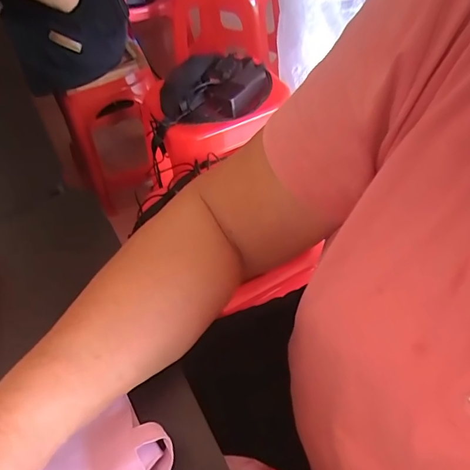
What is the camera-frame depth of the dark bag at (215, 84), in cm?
101.5
